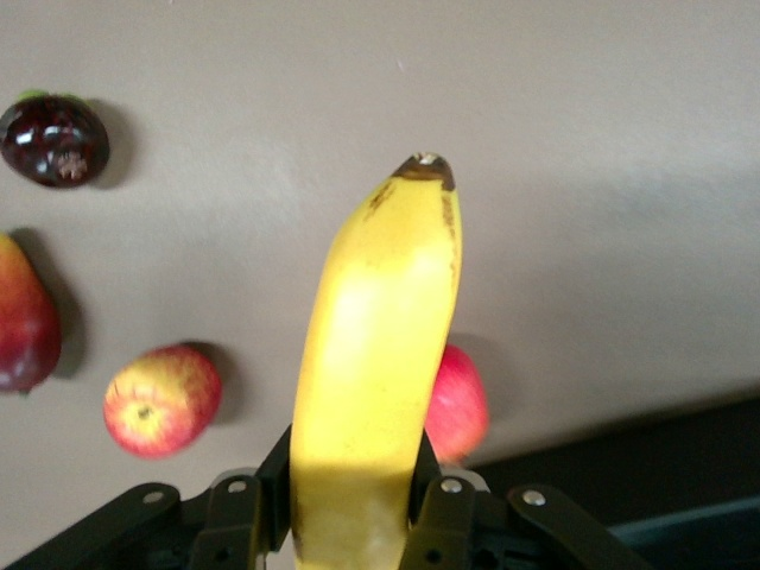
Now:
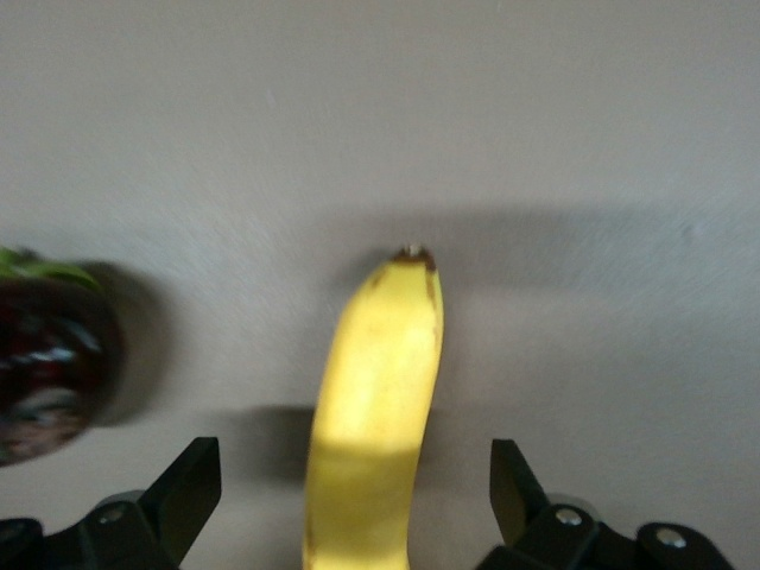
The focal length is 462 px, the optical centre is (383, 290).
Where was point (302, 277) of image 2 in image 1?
[198, 106]
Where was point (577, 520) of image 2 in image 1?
on the gripper
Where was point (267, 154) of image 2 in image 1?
[175, 38]
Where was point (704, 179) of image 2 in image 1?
[408, 39]
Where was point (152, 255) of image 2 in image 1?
[122, 98]
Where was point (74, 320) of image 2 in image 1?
[81, 118]
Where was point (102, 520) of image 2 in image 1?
on the gripper
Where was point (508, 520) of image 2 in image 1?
on the gripper
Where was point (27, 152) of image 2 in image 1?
[53, 43]
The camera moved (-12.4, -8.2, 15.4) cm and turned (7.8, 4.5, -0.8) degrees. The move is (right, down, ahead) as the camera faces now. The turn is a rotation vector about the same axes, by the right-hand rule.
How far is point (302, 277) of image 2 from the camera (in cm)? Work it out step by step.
In image 1: (198, 106)
Lens distortion: small
Corrected for the turn = (198, 106) rotated by (-7.8, -4.5, 0.8) degrees = (166, 168)
Disparity in x = 166 − 302 = -136 px
Pixels from centre = 166 − 383 = -217 px
Depth = (focal length × move right − pixels from centre × move ahead) ÷ disparity = (462 × (-12.4) − (-217) × 15.4) ÷ (-136) = (-5728.8 − (-3341.8)) ÷ (-136) = -2387 ÷ (-136) = 17.6 cm
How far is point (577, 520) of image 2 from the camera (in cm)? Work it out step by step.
In image 1: it moves with the camera, so can't triangulate
Depth by eye ≈ 10.2 cm
